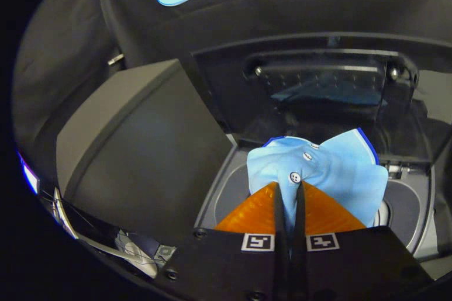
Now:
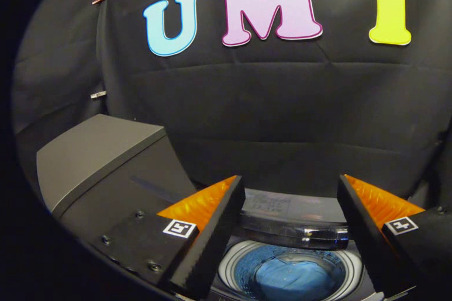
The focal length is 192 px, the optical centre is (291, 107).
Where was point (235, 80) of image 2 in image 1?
[253, 13]
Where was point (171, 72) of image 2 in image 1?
[185, 18]
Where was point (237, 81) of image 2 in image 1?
[256, 13]
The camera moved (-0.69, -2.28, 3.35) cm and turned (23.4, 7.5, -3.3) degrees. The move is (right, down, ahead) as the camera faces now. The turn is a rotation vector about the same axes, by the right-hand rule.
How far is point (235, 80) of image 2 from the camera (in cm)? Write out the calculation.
Match in image 1: (253, 13)
Lens distortion: too large to triangulate
Depth ≈ 68.8 cm
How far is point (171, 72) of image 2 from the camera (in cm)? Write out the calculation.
Match in image 1: (185, 18)
Lens distortion: too large to triangulate
Depth ≈ 69.6 cm
